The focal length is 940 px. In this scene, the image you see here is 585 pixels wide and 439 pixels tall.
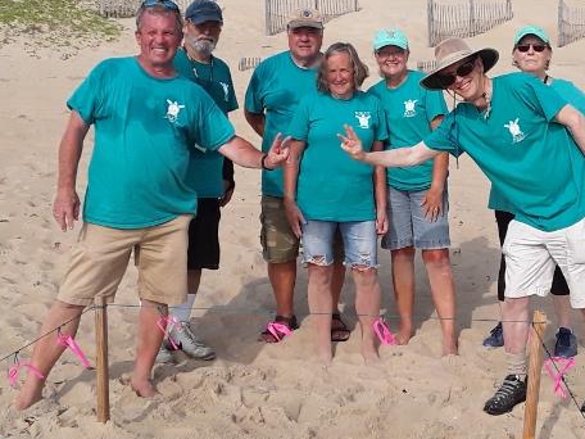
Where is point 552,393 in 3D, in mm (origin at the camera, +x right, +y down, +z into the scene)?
(1232, 828, 4449)

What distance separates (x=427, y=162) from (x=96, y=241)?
1680 mm

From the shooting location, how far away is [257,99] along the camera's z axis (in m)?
4.96

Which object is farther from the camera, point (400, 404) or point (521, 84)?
point (400, 404)

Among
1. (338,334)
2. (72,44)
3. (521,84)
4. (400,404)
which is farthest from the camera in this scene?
(72,44)

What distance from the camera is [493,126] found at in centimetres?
381

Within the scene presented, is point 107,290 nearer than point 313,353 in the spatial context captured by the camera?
Yes

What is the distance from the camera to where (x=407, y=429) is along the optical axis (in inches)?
167

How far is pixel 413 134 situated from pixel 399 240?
589mm

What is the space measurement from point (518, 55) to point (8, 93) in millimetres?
10833

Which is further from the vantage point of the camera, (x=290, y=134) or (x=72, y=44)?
(x=72, y=44)

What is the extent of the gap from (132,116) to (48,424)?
131cm

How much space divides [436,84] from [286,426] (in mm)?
1646

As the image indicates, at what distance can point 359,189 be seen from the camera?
465 cm

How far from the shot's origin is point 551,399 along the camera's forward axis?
4.38 m

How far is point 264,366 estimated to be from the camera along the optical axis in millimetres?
4965

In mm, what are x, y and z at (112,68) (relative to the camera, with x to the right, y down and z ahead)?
(-730, -620, 3940)

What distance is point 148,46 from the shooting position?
3945mm

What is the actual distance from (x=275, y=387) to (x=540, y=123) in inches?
73.3

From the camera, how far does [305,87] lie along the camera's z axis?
475cm

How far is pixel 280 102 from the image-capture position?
4826 mm

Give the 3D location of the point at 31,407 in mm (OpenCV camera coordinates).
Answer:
(-1093, 787, 4293)

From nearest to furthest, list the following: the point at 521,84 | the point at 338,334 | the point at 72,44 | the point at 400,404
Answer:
1. the point at 521,84
2. the point at 400,404
3. the point at 338,334
4. the point at 72,44
